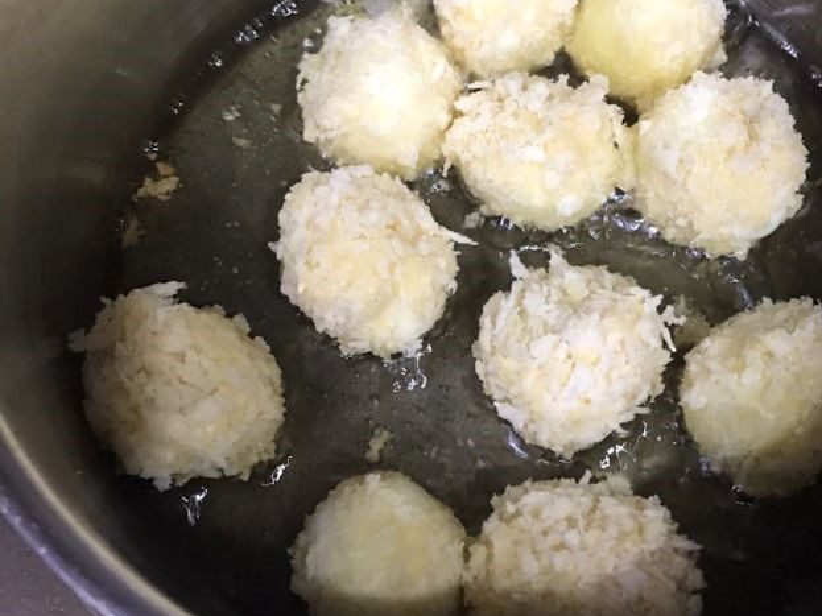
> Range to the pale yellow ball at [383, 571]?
28.4 cm
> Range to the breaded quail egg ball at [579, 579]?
28.2 cm
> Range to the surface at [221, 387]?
29.9 cm
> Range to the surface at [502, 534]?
28.9 cm
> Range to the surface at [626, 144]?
32.6 cm
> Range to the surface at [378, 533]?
28.7 cm
